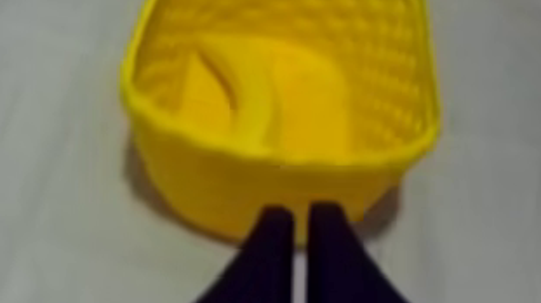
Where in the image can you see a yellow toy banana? <246, 98>
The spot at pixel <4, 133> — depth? 43.6 cm
